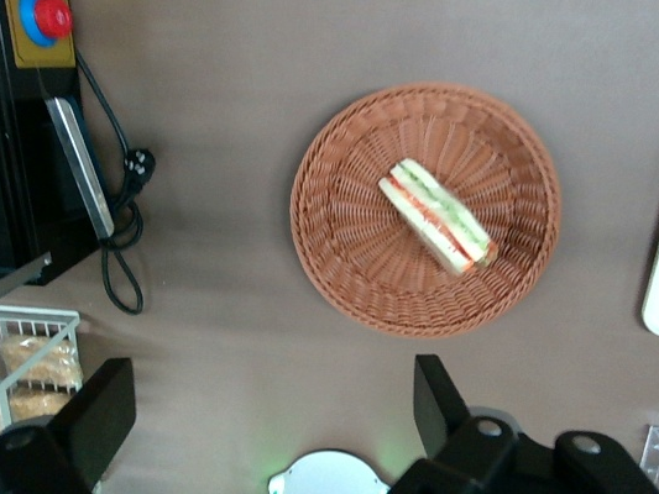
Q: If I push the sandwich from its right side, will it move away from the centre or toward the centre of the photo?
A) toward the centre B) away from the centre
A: A)
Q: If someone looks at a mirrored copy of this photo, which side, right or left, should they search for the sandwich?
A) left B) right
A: A)
